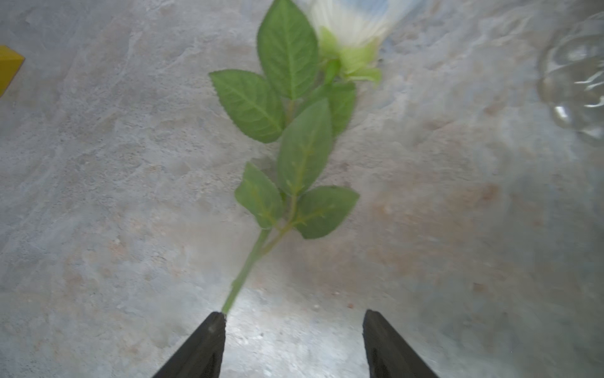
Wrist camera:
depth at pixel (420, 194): 161 millimetres.
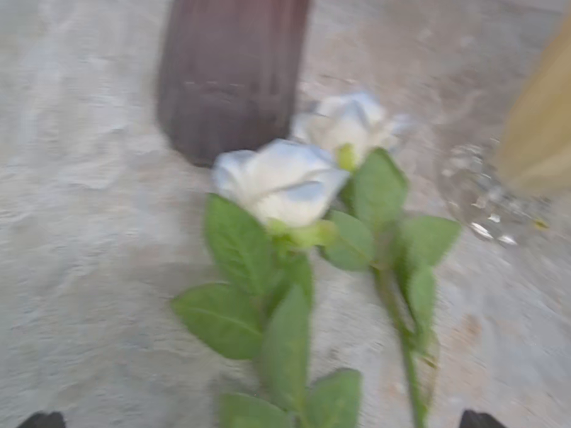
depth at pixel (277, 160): 242 millimetres.
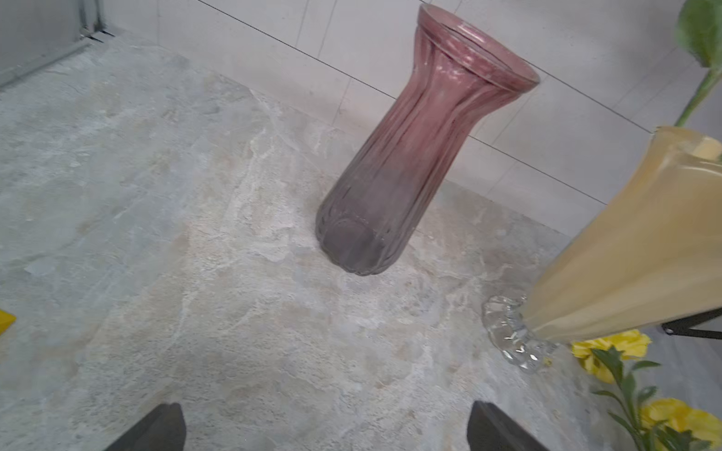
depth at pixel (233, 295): 253 millimetres.
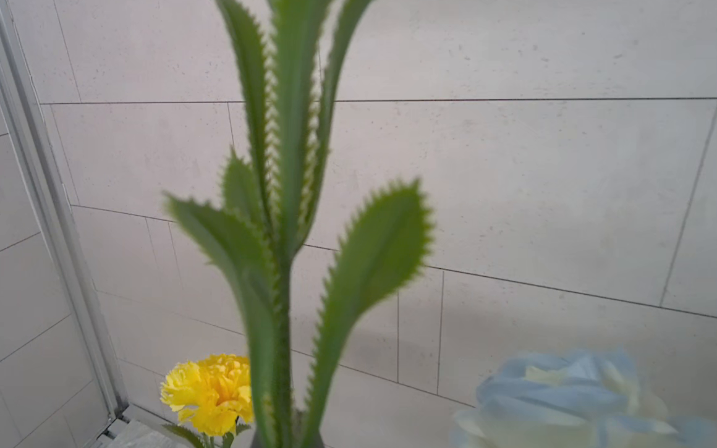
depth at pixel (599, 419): 153 millimetres.
